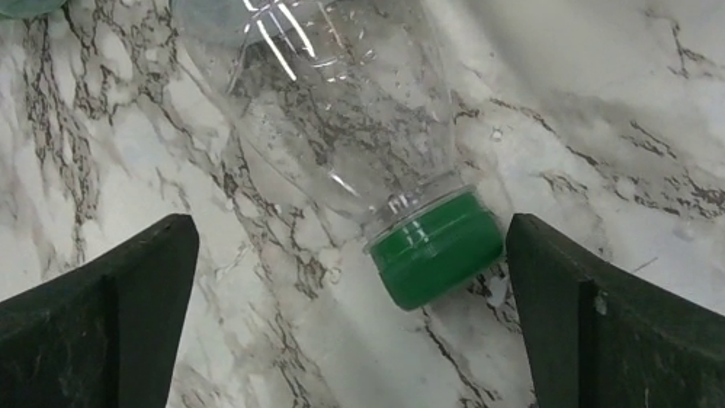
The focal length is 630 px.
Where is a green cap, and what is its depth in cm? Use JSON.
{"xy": [442, 246], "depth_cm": 14.6}
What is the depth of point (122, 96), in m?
0.228
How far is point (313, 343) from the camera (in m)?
0.197
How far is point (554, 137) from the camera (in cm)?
18.6
